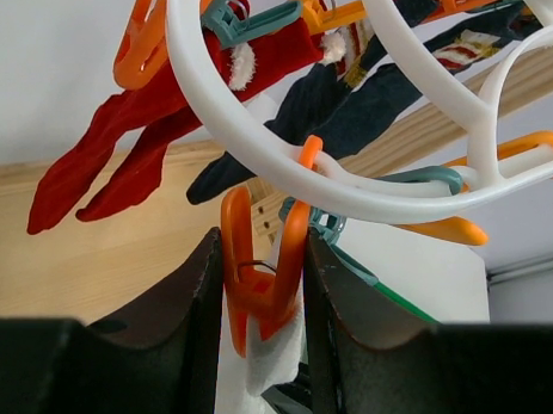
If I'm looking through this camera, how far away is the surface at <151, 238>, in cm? 56.9 centimetres
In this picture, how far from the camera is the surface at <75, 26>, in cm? 60.7 centimetres
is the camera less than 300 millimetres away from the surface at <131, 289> no
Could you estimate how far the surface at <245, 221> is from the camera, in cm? 14.8 centimetres
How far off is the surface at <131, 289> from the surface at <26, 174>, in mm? 168 millimetres
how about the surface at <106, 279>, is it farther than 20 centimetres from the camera yes
